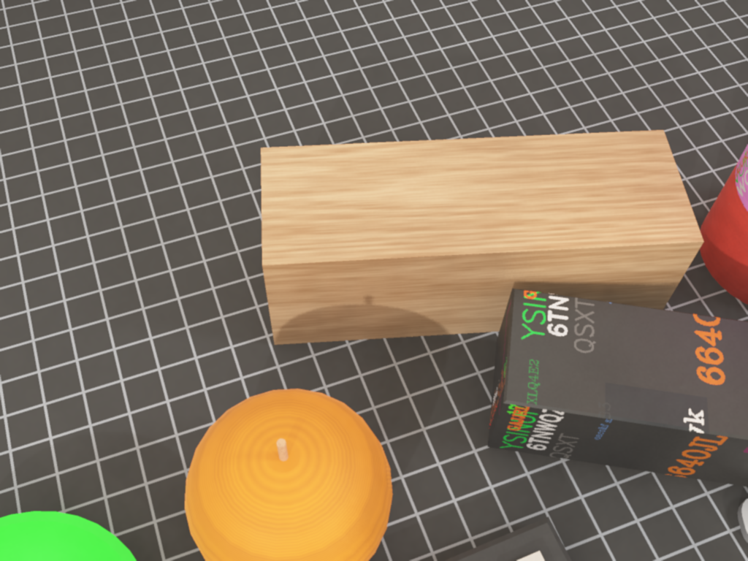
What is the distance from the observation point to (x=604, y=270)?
29.7cm

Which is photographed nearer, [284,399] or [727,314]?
[284,399]

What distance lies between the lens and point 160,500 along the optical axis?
28.8cm

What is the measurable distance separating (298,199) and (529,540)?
0.445 feet

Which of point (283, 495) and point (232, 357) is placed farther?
point (232, 357)

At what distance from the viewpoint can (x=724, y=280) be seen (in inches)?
13.30

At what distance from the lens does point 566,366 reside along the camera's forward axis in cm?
27.7

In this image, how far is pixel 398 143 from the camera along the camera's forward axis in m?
0.307

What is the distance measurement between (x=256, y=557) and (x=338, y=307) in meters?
0.099

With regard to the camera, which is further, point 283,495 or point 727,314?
point 727,314

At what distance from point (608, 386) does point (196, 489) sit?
0.133 meters

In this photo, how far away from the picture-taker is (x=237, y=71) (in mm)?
401

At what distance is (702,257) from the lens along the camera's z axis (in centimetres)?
34.9

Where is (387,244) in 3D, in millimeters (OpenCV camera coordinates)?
(5, -12, 282)

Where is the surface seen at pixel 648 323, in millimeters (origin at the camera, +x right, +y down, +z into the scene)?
(93, 14, 286)

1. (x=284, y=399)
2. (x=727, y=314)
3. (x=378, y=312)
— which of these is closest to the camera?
(x=284, y=399)

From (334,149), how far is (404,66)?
4.69 inches

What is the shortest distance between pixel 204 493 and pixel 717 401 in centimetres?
16.3

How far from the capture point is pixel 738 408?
0.885 ft

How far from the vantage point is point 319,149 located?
0.999 ft

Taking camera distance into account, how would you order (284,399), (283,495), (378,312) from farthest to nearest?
(378,312), (284,399), (283,495)

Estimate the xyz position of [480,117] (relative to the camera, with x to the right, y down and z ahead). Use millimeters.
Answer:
(49, -75, 389)

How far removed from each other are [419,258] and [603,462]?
9.7 centimetres
